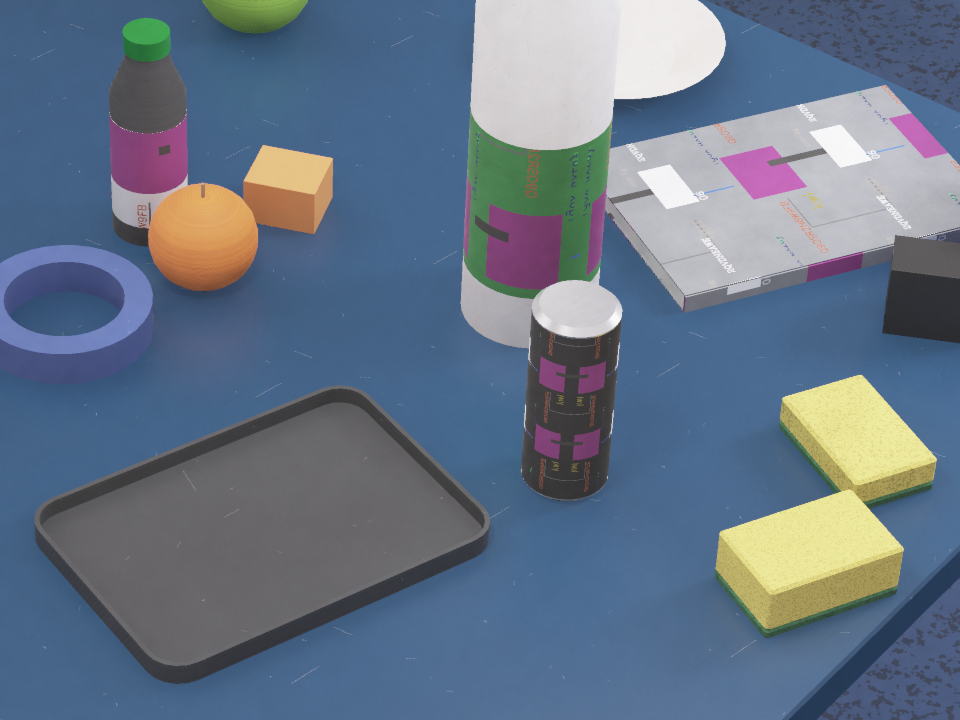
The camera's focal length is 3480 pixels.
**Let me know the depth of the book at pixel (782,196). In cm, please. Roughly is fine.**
233 cm

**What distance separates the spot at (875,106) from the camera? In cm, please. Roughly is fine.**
242 cm

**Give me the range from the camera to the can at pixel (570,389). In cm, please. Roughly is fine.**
204 cm

